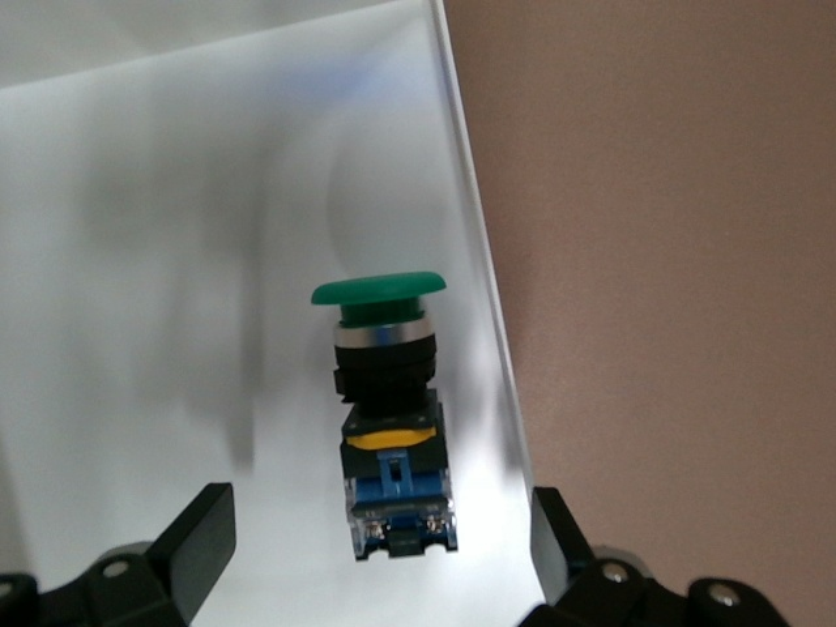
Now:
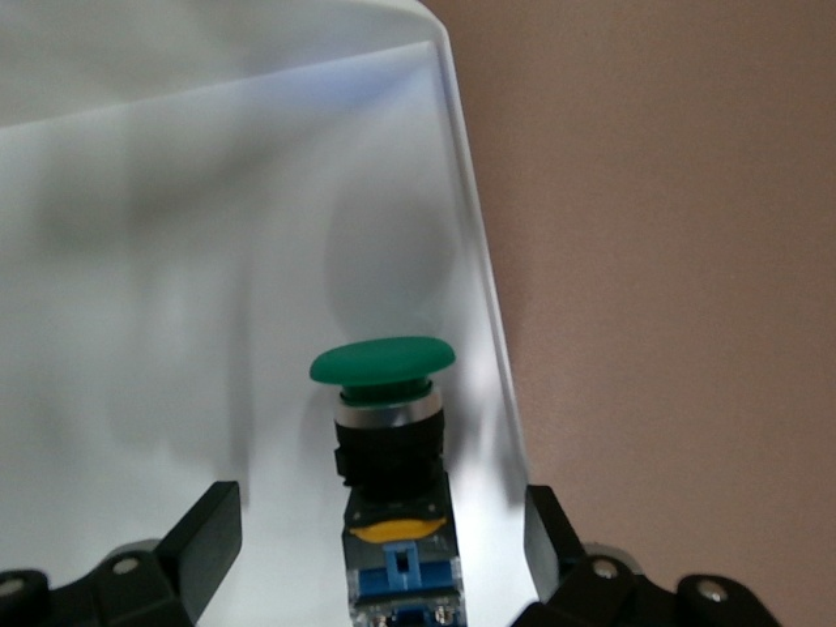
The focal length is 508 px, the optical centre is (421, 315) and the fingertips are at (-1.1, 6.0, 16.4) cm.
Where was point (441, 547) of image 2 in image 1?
[432, 457]
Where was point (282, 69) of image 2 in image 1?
[289, 23]
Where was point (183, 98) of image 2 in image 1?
[201, 52]
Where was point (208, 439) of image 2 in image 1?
[221, 396]
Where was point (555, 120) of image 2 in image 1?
[553, 83]
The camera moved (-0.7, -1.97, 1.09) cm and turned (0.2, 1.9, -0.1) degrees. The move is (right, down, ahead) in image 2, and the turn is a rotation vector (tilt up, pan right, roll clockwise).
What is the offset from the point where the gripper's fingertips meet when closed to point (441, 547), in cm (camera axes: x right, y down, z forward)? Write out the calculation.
In image 1: (432, 457)
Lens distortion: small
Without the rotation = (432, 457) rotated by (-0.2, -1.9, 0.1) degrees = (415, 459)
Parallax in y = 459 - 547 = -88 px
Pixels from centre = 459 - 315 = 144 px
Depth = (focal length * move down - pixels from centre * move ahead) / parallax = (508 * (-1.97) - 144 * 1.09) / (-88) = (-1000.76 - 156.96) / (-88) = -1157.72 / (-88) = 13.2 cm
Right of the camera = (x - centre x) * depth / focal length = (441 - 421) * 13.2 / 508 = 0.5 cm
Down from the camera = (y - centre y) * depth / focal length = (547 - 315) * 13.2 / 508 = 6.0 cm
Offset = (right, down, depth) - fingertips = (0.5, 6.0, 13.2) - (-1.1, 6.0, 16.4) = (1.6, 0.0, -3.2) cm
Is that point where the fingertips would close? maybe
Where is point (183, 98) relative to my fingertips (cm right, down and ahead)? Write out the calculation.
In image 1: (201, 52)
Lens distortion: small
Without the rotation = (201, 52) rotated by (-0.2, -1.9, 0.1) degrees = (182, 50)
Parallax in y = 50 - 98 = -48 px
Pixels from centre = 50 - 315 = -265 px
Depth = (focal length * move down - pixels from centre * move ahead) / parallax = (508 * (-1.97) - (-265) * 1.09) / (-48) = (-1000.76 - (-288.85)) / (-48) = -711.91 / (-48) = 14.8 cm
Right of the camera = (x - centre x) * depth / focal length = (183 - 421) * 14.8 / 508 = -6.9 cm
Down from the camera = (y - centre y) * depth / focal length = (98 - 315) * 14.8 / 508 = -6.3 cm
Offset = (right, down, depth) - fingertips = (-6.9, -6.3, 14.8) - (-1.1, 6.0, 16.4) = (-5.8, -12.3, -1.6) cm
Is that point where the fingertips would close? no
